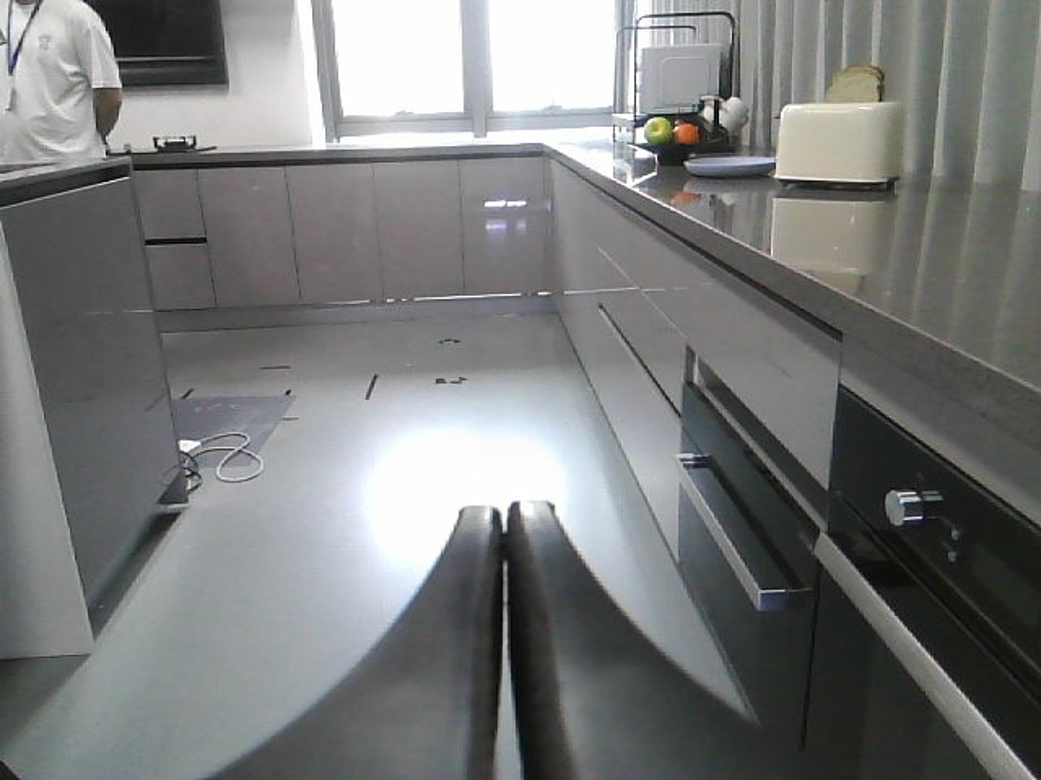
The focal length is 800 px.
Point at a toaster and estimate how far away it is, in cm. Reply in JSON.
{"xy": [848, 145], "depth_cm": 152.3}
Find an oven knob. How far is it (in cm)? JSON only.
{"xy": [908, 507], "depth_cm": 69.2}
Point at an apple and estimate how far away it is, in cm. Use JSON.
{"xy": [659, 129], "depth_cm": 226.5}
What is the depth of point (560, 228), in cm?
338.1
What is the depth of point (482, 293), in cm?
407.0
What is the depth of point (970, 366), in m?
0.603
